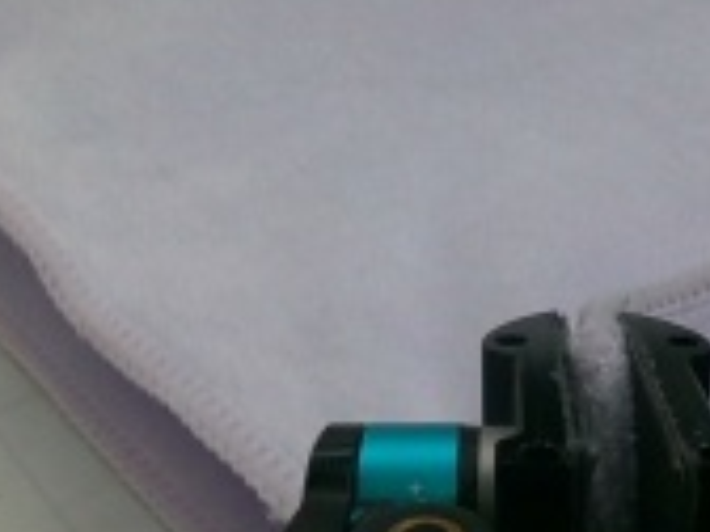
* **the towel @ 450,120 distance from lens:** 23 cm
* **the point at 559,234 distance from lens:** 21 cm
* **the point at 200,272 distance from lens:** 18 cm
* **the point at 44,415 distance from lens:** 16 cm
